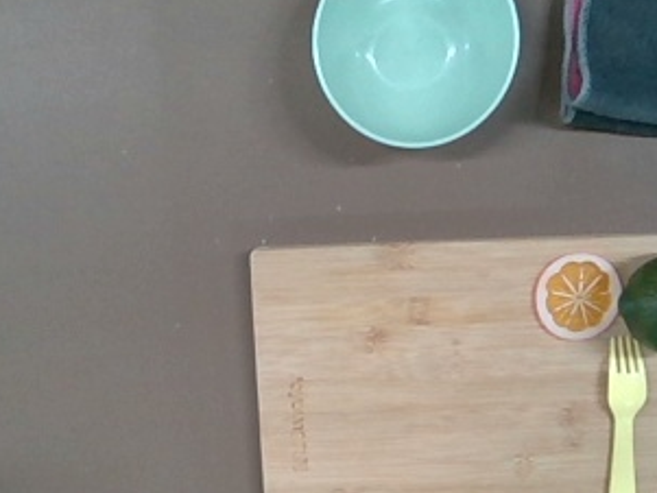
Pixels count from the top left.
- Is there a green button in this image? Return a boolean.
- false
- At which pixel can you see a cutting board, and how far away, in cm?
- <507, 409>, 56.3 cm
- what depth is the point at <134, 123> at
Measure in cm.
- about 56.3 cm
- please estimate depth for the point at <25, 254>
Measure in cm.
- about 57.5 cm
